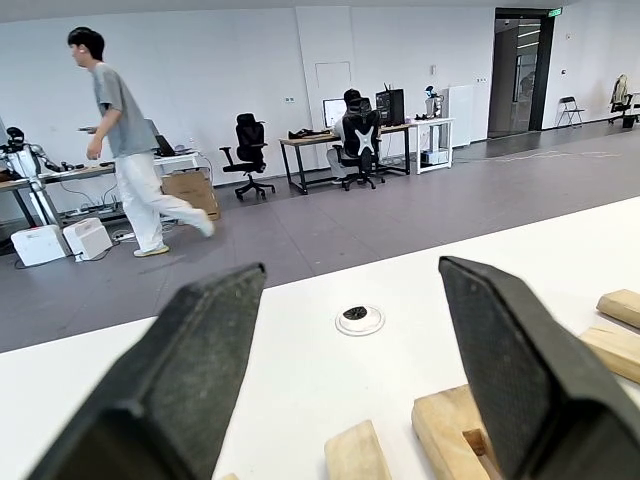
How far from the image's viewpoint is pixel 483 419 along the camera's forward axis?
74 millimetres

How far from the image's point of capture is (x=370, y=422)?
229mm

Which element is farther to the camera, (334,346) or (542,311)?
(334,346)

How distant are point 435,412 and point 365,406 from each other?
61mm

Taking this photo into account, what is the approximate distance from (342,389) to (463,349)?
8.52 inches

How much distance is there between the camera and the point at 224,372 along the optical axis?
0.071 metres

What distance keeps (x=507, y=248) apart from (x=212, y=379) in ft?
1.661

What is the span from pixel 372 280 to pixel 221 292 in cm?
37.5

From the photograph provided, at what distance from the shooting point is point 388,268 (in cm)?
45.9

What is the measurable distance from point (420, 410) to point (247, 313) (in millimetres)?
189

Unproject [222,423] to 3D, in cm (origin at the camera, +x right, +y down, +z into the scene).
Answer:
(-2.5, 3.8, 7.0)

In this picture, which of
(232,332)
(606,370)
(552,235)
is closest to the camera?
(606,370)

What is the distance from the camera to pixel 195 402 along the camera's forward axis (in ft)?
0.198

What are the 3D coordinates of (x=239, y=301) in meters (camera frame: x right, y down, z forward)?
(-0.024, 0.012, 0.080)

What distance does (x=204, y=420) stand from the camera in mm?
63

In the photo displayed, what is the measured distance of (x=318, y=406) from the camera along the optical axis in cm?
26.1

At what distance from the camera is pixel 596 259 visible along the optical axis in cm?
41.5

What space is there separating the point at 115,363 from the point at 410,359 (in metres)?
0.284

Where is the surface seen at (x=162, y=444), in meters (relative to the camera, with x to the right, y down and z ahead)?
(-0.030, 0.034, 0.054)

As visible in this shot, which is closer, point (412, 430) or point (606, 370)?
point (606, 370)

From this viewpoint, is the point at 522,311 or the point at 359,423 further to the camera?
the point at 359,423

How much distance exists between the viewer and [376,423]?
0.780ft

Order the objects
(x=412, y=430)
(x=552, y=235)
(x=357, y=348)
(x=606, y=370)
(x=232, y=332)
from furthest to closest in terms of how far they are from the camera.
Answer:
(x=552, y=235)
(x=357, y=348)
(x=412, y=430)
(x=232, y=332)
(x=606, y=370)
